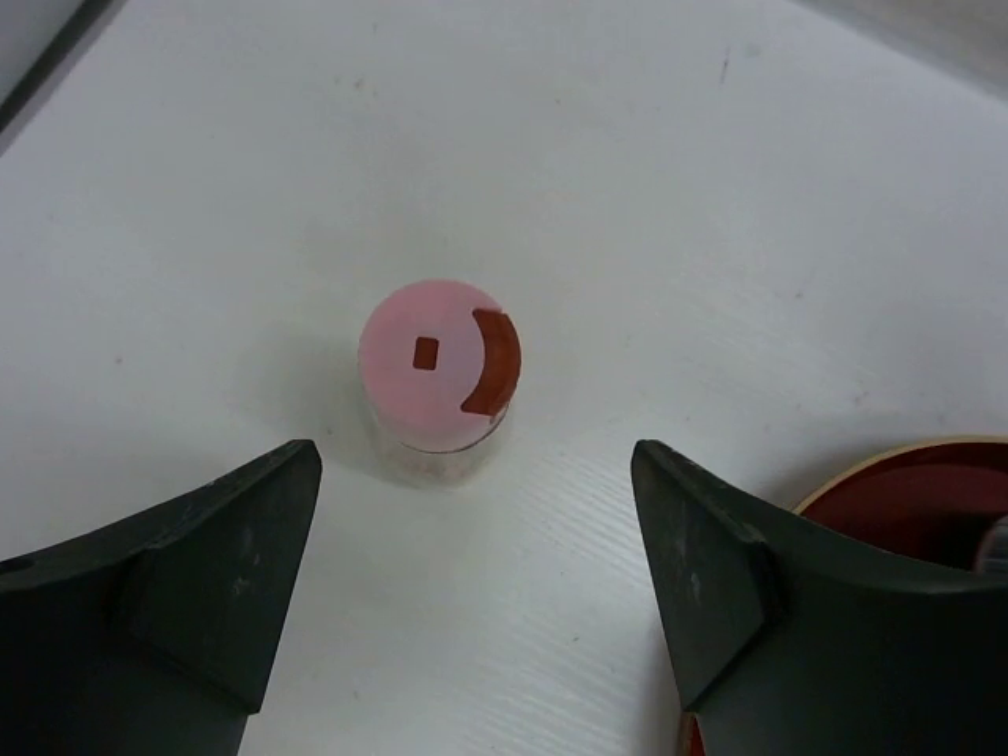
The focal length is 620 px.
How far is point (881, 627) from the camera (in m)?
0.05
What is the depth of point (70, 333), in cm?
27.1
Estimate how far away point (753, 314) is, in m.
0.30
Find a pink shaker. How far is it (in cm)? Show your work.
Location: (438, 350)
Edge pixels: (363, 381), (517, 381)
Span in the image = 517 - 363 = 154 px
True span: about 4.4 cm
Distance from the camera = focal length * true span / span in the image = 620 * 4.4 / 154 = 17.7 cm
